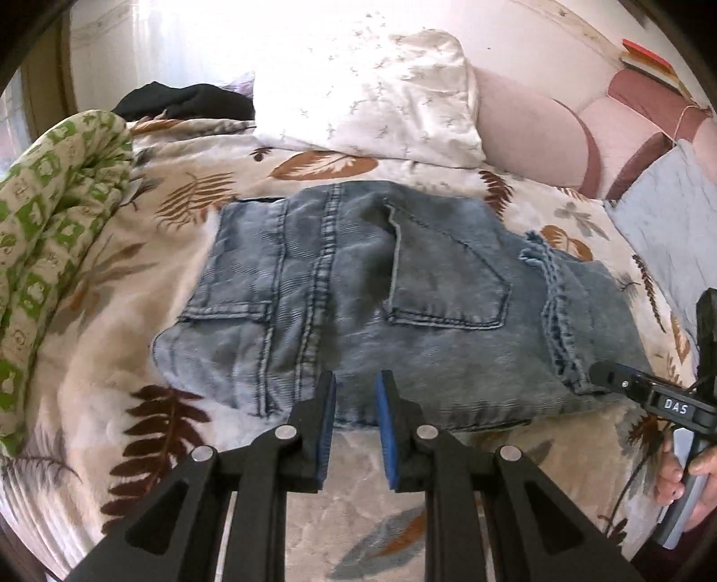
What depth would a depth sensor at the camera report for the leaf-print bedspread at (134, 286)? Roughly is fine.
About 184mm.
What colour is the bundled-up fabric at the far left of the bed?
It is green and cream.
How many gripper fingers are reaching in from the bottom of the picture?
There are two gripper fingers.
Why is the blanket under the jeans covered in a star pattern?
The blanket actually has a pattern of leaves, not stars.
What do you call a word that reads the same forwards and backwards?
It is called a palindrome.
